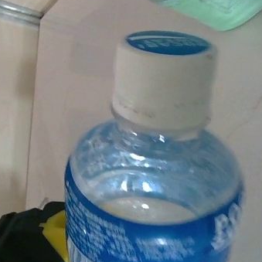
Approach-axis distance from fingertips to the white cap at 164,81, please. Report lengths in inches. 0.3
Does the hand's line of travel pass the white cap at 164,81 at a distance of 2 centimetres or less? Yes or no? No
